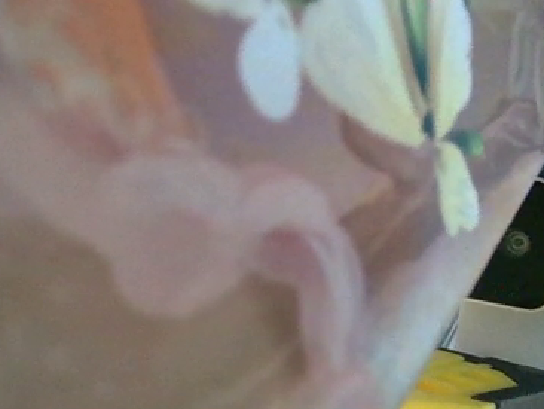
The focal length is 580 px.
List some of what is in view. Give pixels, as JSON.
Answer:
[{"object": "box", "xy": [116, 122]}]

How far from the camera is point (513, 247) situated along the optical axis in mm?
187

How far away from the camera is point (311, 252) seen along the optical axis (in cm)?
6.1

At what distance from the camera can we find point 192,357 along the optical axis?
51 millimetres

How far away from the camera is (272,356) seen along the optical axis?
0.057m
